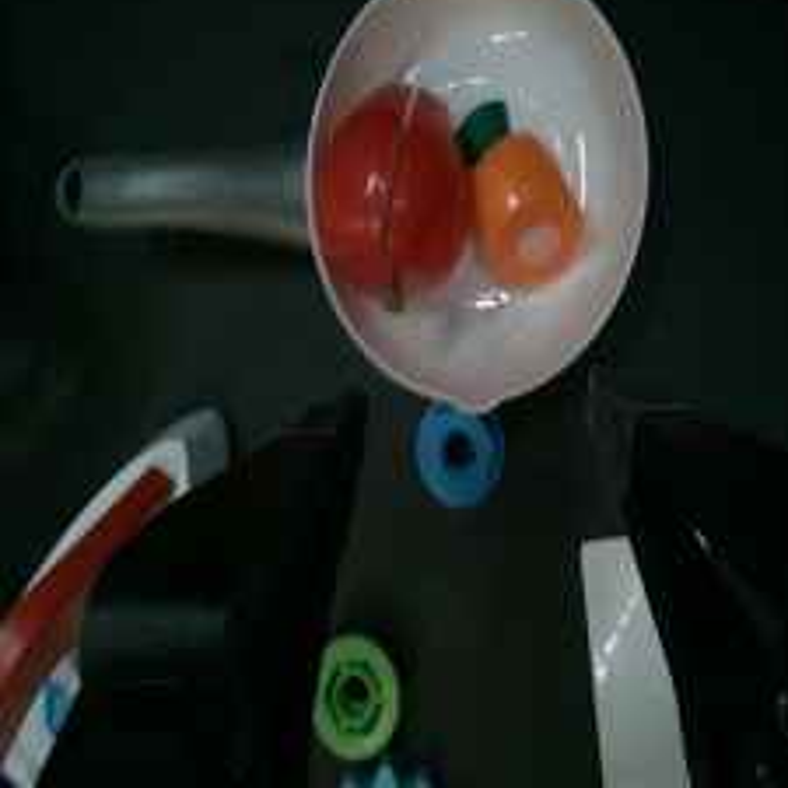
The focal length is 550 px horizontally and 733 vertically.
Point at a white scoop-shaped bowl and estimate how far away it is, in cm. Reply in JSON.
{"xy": [471, 22], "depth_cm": 18.3}
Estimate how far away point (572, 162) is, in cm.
19.1
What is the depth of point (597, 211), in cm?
18.9
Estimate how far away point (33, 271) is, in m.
0.219
